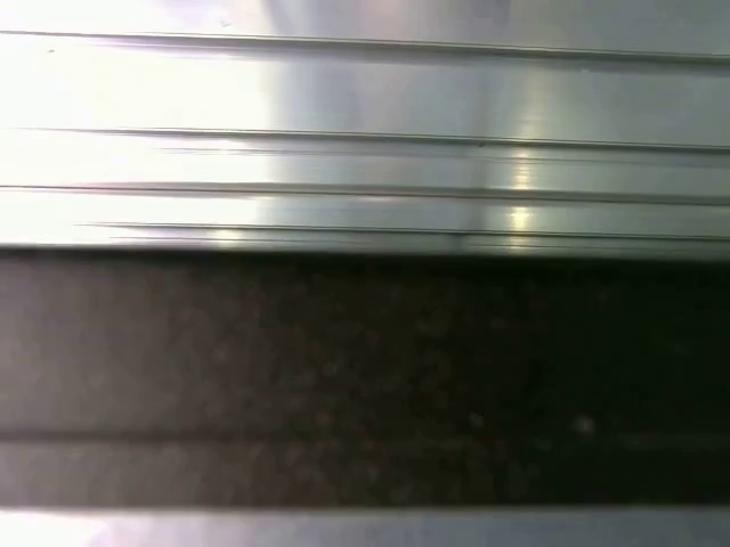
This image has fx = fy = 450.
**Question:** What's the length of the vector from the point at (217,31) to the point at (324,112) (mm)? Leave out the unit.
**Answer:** 56

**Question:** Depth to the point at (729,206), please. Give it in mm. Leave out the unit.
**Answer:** 209

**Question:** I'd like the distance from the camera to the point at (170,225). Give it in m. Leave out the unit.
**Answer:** 0.21

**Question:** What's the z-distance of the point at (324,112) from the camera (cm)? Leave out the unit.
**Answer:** 20

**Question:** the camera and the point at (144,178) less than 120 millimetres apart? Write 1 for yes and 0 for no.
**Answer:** 0

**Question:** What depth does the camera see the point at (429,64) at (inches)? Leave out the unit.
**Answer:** 8

